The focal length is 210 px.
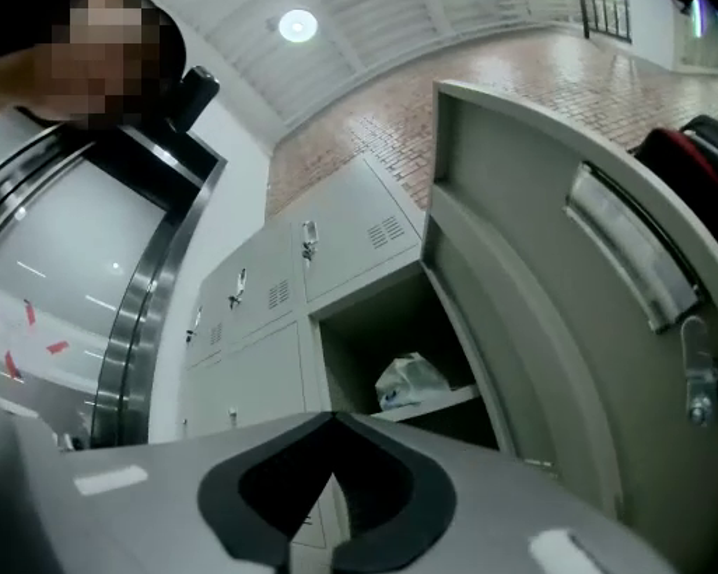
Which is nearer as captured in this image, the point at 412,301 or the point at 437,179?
the point at 437,179

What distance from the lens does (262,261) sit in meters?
0.606

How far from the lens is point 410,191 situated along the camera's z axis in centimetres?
103.1

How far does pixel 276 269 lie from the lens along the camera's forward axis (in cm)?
54.5

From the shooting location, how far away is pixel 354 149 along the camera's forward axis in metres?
1.548

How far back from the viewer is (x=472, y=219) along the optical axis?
19.5 cm

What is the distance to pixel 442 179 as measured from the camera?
0.764ft

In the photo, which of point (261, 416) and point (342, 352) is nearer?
point (261, 416)

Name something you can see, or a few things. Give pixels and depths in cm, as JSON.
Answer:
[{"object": "bag", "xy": [412, 378], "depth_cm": 32.8}]

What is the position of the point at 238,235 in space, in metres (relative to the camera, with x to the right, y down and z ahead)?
(-0.833, -0.376, 1.334)

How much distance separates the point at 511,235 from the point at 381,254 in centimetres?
25.5

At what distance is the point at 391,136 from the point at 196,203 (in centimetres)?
137.9

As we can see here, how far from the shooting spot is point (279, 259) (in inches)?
22.09

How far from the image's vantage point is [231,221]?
1339 millimetres

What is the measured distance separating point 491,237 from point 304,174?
1979 mm

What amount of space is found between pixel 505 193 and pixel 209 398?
0.709 meters

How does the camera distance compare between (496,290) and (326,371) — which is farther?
(326,371)

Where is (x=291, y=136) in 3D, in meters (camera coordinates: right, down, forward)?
(-0.966, -2.346, 2.836)
